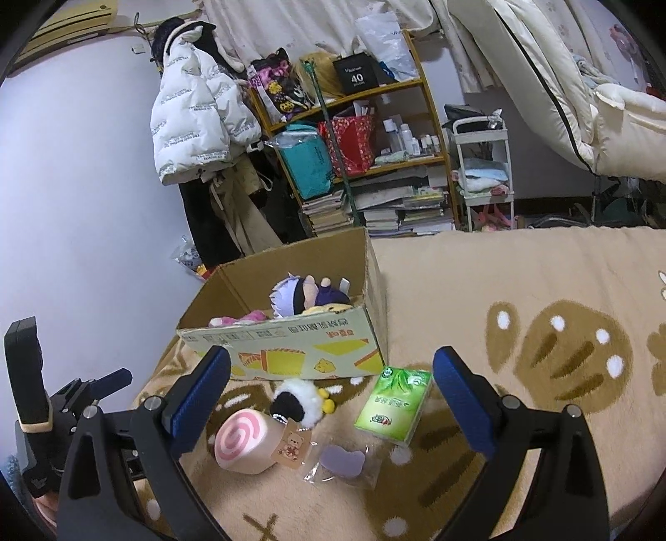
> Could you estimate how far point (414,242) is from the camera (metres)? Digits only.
0.472
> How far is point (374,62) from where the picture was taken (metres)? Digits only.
0.736
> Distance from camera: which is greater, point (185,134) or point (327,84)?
point (327,84)
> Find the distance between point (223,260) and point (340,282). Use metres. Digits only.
0.943
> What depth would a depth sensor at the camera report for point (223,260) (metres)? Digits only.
1.144
